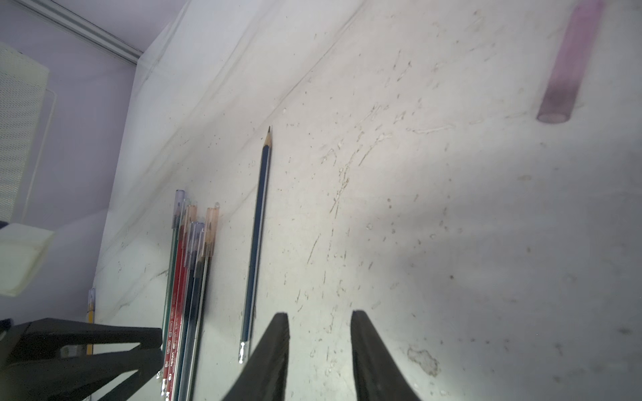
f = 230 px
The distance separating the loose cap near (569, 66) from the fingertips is 14.6 centimeters.
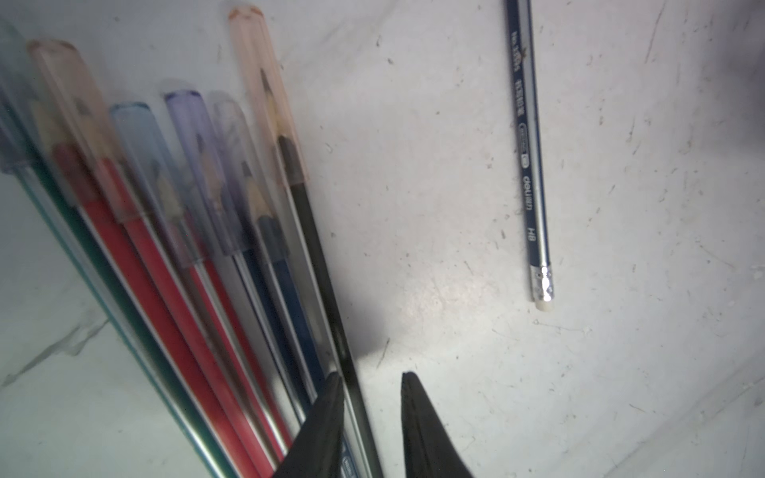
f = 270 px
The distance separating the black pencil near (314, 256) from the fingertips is 4.9 centimeters.
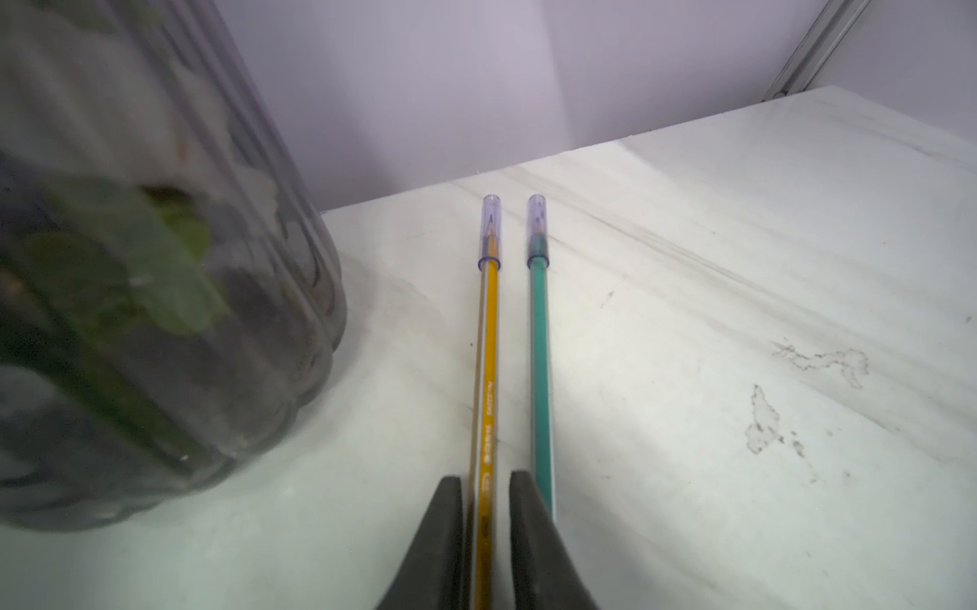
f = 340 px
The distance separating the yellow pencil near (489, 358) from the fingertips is 4.6 centimeters.
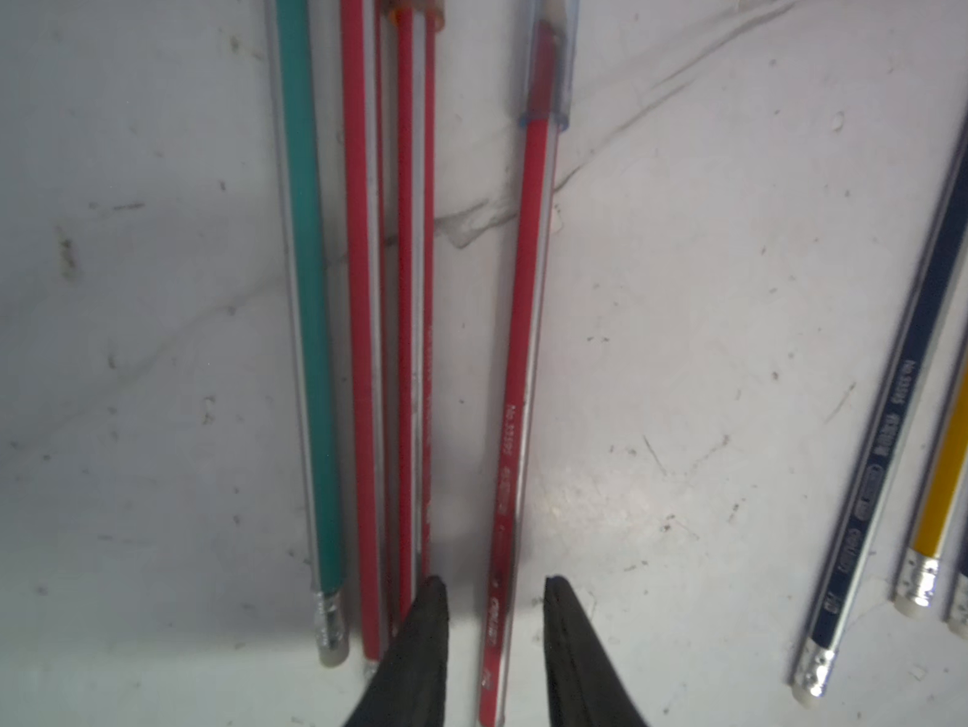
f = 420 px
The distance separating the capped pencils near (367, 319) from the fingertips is 6.6 centimeters.
